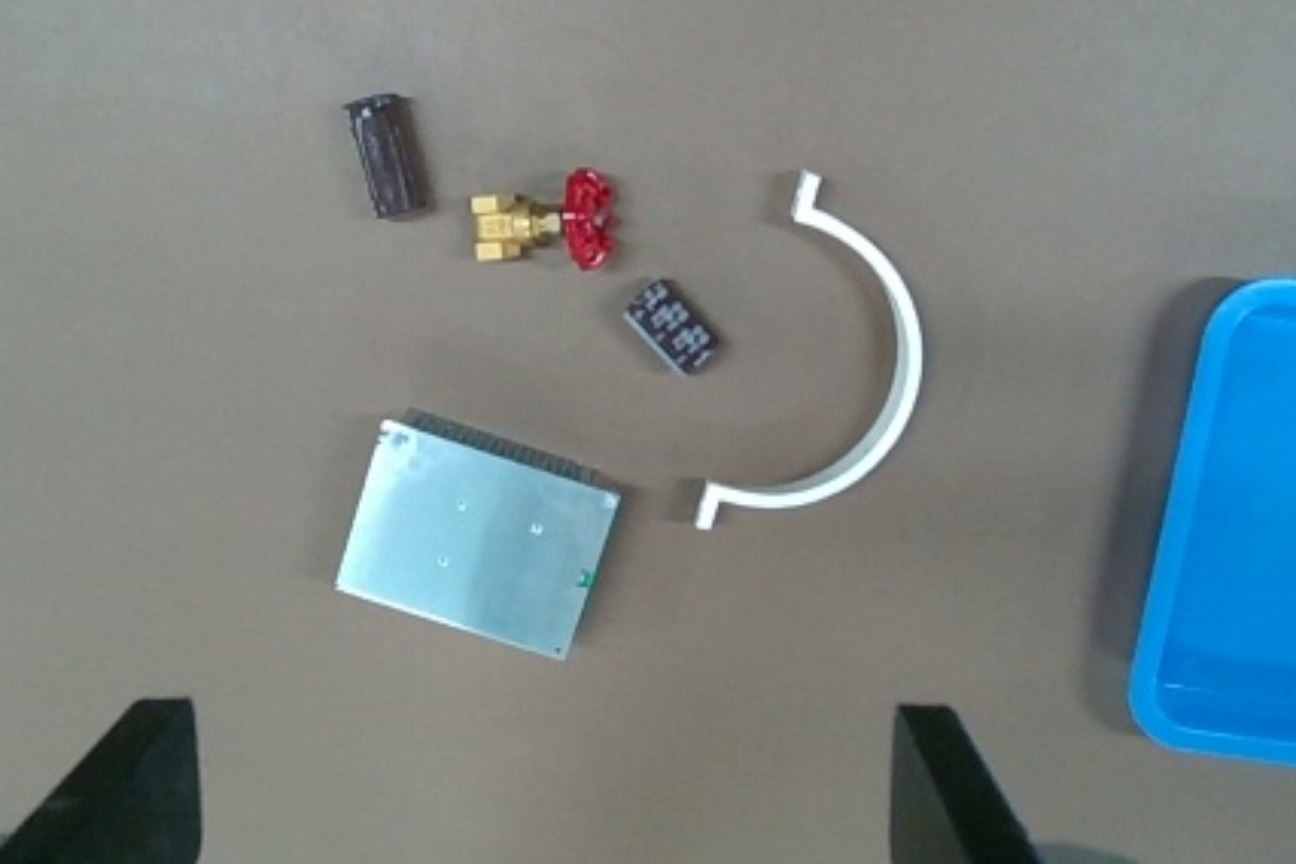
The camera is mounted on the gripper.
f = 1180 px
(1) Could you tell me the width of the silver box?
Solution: about 0.128 m
